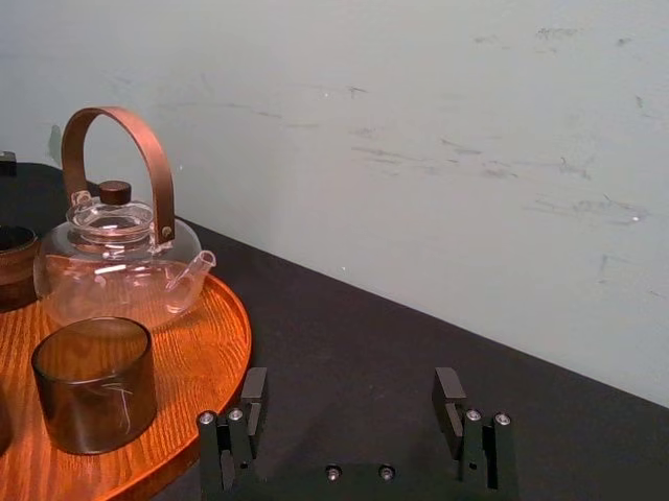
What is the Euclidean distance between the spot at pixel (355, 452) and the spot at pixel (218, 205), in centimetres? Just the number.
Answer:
42.2
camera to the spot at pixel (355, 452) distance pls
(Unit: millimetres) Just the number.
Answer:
285
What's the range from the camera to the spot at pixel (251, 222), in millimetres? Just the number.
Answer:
576
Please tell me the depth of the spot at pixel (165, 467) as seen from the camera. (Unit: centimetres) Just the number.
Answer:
24.1
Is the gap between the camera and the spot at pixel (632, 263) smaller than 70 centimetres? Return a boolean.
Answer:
True
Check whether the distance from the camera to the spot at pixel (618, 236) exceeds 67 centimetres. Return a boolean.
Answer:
False
